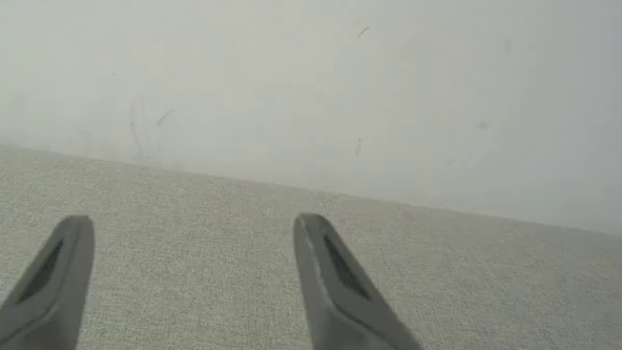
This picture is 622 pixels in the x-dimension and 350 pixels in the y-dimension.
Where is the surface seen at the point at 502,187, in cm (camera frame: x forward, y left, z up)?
(65.6, -21.9, -1.4)

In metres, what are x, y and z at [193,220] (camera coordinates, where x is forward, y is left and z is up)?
(0.389, 0.089, -0.035)

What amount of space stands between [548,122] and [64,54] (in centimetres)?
53.9

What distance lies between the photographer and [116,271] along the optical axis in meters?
0.313

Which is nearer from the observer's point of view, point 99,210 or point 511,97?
point 99,210

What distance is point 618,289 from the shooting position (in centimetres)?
42.9

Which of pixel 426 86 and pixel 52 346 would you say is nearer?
pixel 52 346

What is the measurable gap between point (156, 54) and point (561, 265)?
0.425 metres

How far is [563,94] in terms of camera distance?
600 mm

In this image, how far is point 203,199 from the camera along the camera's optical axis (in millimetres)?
422

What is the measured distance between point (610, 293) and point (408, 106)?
26.4 cm

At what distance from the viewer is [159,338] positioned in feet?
0.899

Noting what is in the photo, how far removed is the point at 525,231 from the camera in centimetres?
49.3

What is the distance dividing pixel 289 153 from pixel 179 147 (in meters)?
0.131

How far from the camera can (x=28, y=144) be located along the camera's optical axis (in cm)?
58.9

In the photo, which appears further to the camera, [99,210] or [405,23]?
[405,23]

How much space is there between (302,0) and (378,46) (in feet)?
0.310

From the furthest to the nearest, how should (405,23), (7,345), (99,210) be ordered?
(405,23)
(99,210)
(7,345)

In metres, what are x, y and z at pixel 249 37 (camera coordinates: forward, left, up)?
(0.546, 0.065, 0.146)

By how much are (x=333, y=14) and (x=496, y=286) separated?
0.990 feet

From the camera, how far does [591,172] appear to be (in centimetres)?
65.2

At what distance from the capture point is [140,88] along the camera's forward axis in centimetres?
56.7

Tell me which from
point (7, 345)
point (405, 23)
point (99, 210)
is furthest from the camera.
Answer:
point (405, 23)
